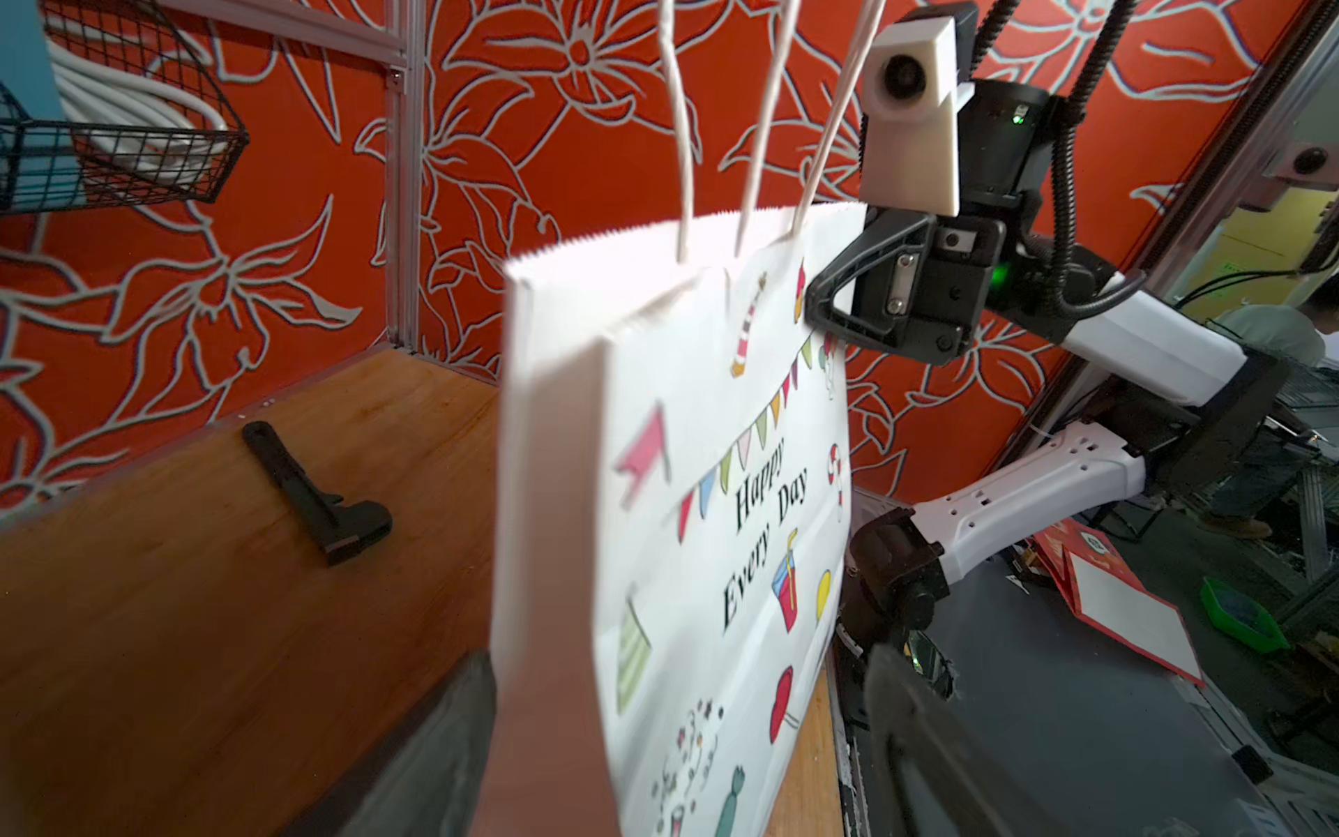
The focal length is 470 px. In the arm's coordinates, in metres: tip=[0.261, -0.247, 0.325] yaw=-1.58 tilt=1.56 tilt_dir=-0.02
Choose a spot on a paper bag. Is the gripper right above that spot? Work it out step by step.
Paper bag: at (630, 617)
Going straight down, the gripper lands at: (646, 759)
Offset right in the picture ≈ -0.011 m
Offset up in the picture ≈ 0.008 m
Picture right, in the arm's axes = (cos(yaw), sin(yaw)) = (cos(-1.58), sin(-1.58)) = (-0.009, -1.000)
Picture up, in the arm's axes = (-sin(yaw), cos(yaw)) = (1.000, -0.009)
Move = offset right * picture right + offset up * picture up = -0.011 * (-0.009, -1.000) + 0.008 * (1.000, -0.009) = (0.008, 0.011) m
Target = tip + move = (0.261, -0.247) + (0.008, 0.011) = (0.269, -0.236) m
Distance to move = sqrt(0.008^2 + 0.011^2) = 0.014 m
Lined up (within 0.02 m)? 0.014 < 0.02, so yes
